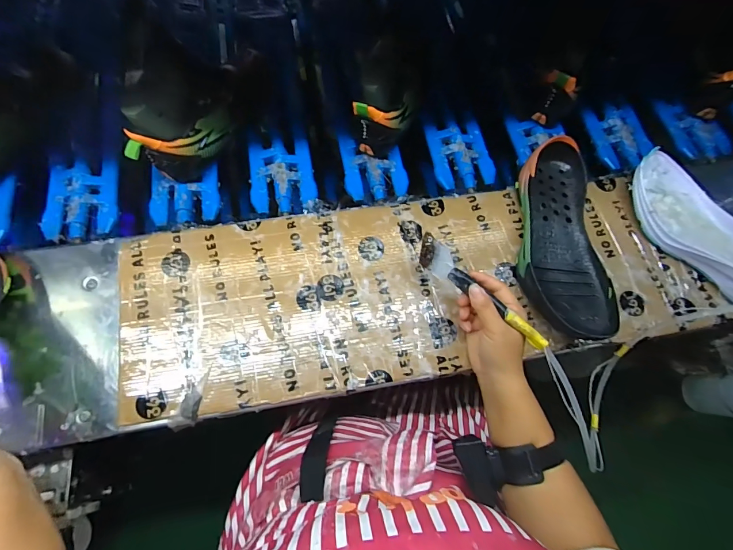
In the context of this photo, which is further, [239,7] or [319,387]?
[239,7]

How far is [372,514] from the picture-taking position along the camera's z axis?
0.892ft

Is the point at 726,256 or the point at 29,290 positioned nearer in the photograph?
the point at 29,290

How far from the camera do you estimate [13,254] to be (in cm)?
48.3

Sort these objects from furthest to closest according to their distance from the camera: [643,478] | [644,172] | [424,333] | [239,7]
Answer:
1. [643,478]
2. [239,7]
3. [644,172]
4. [424,333]

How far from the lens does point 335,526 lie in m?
0.26

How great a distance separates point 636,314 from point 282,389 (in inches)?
18.59

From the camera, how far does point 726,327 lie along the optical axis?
55.0cm

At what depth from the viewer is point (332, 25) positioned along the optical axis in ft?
2.53

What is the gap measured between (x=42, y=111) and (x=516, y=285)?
0.72m

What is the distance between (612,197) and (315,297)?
1.499 feet

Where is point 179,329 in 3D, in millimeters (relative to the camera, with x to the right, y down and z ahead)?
(-224, 65, 456)

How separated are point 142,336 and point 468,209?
44.8 cm

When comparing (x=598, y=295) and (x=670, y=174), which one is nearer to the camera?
(x=598, y=295)

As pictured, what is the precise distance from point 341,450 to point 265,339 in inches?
6.17

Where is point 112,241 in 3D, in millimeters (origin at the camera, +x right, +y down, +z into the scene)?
(-327, -43, 491)

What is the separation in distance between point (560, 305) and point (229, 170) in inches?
24.93

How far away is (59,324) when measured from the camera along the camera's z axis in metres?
0.46

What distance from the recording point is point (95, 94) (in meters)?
0.61

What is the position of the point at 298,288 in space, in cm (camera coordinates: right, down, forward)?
(-8.5, 1.7, 48.0)

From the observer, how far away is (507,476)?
1.329 ft

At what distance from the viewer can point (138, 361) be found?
0.44m

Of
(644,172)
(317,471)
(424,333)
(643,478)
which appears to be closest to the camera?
(317,471)
